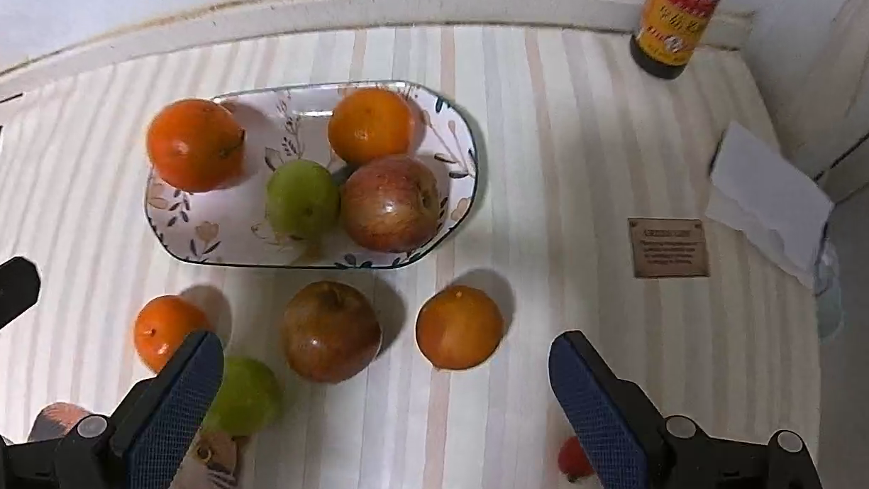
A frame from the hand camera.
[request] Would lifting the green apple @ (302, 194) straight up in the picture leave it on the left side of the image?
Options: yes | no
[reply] yes
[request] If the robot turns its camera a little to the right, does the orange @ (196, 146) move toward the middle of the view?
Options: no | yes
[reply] no
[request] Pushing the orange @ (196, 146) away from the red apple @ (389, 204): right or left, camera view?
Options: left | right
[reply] left
